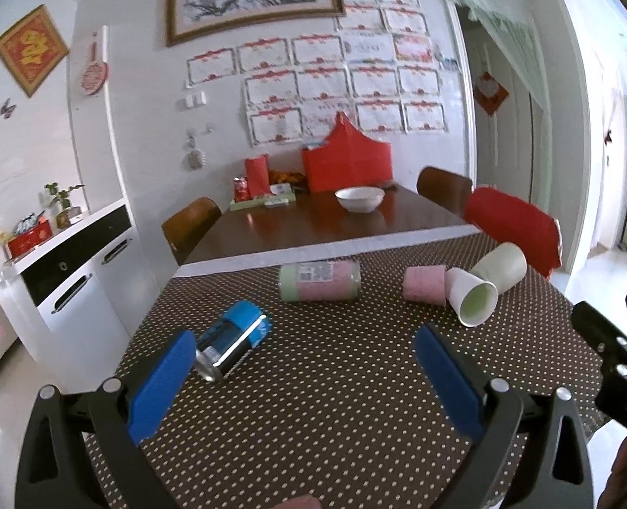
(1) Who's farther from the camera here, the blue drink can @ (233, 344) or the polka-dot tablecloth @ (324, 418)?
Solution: blue drink can
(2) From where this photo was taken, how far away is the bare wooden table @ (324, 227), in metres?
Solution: 0.814
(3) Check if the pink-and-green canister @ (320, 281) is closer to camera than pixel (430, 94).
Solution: yep
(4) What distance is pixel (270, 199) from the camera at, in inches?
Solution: 45.8
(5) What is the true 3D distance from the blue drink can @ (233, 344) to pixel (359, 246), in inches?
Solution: 16.6
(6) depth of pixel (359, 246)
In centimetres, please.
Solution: 65.7
